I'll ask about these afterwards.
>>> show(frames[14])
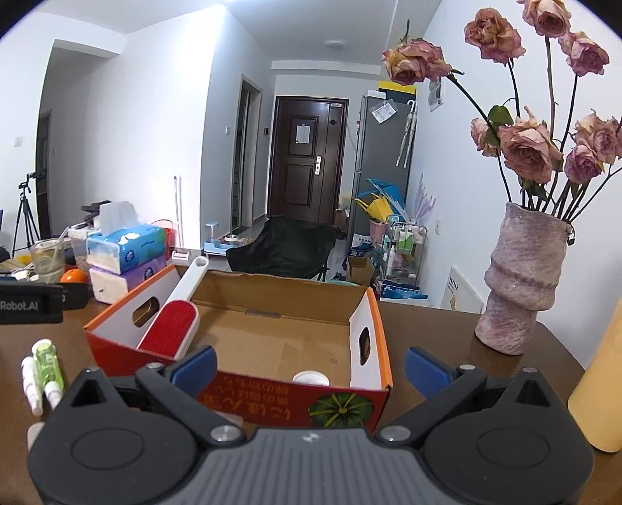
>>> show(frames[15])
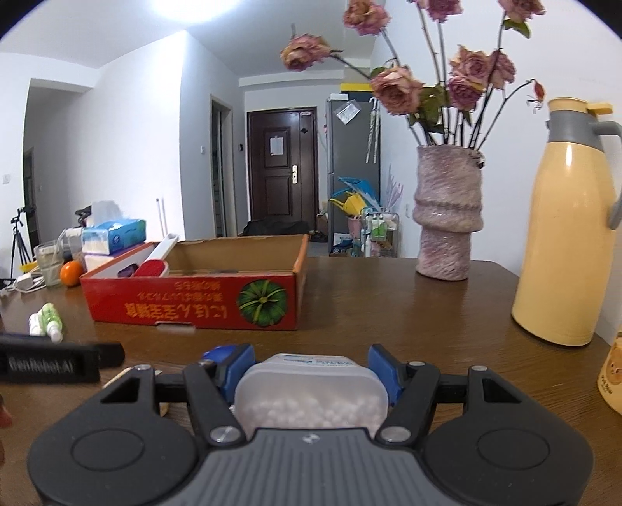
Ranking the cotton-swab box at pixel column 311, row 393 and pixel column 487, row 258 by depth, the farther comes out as pixel column 487, row 258.
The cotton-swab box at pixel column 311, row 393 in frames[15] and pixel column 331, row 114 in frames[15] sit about 3.2 m from each other.
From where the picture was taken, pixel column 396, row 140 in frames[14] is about 2.6 m away.
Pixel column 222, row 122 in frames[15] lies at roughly 3.7 m from the camera.
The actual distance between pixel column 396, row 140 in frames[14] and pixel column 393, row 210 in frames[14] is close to 0.8 m.
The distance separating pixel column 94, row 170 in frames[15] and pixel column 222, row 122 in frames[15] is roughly 2.0 m.
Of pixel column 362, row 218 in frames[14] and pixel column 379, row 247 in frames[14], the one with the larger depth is pixel column 362, row 218 in frames[14].
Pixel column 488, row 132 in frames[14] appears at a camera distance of 0.3 m.
